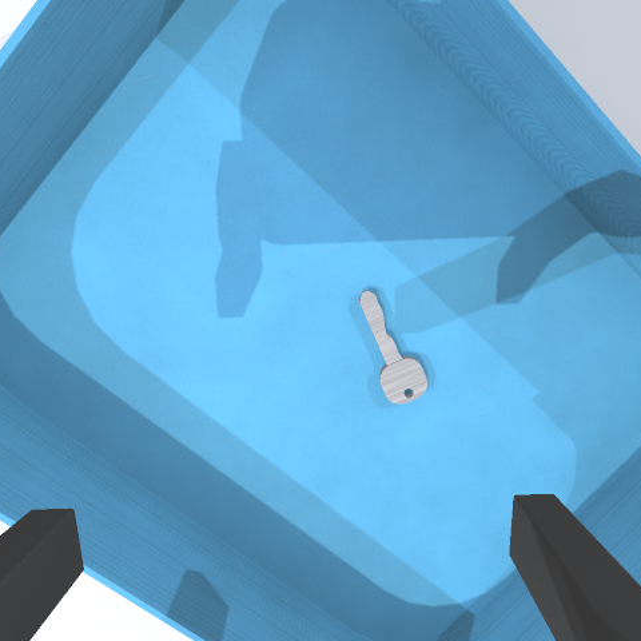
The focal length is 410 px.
Input: How far are the pincers' tips from the key at (395, 365) (millimeters)? A rough figure will do. Use a full sentence.
Output: Measured from the fingertips, the key at (395, 365) is 88 mm away.
Input: which way to nudge the arm for the tray at (239, 347), left or right
Use a full sentence.
Output: The tray at (239, 347) is positioned to the gripper's left.
Input: Compute the displacement from the fingertips to the point at (80, 55) in the end-effector frame. (in millimeters) A rough figure will do. Use a full sentence.
Output: Expressed in the hand's own frame, the displacement to the point at (80, 55) is 67 mm left, 120 mm up and 56 mm forward.
Input: How far should you strafe to line up with the point at (6, 417) (millimeters)? A rough figure will do. Use a full sentence.
Output: In the left-right direction, the point at (6, 417) is displaced from the claw by 116 mm left.
Input: Before grasping, in my camera's picture, do I need to go up or down to point straight at the tray at (239, 347)? Use a full sentence.
Output: In the camera picture, the vertical way to aim at the tray at (239, 347) is up.
